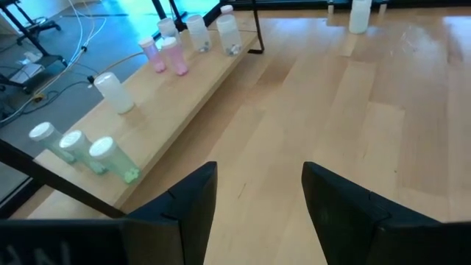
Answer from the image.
Guess the length of the small pale bottle at pixel (105,151). Measure in metres.
0.067 metres
Does the white bottle at pixel (107,83) measure less than 0.02 metres from side to side?
No
To pick up the small pale bottle at pixel (105,151), how wide is it across (metres)?
0.024 metres
Tell me the distance from the camera to the small pale bottle at pixel (105,151). Measure in metres.
0.249 metres
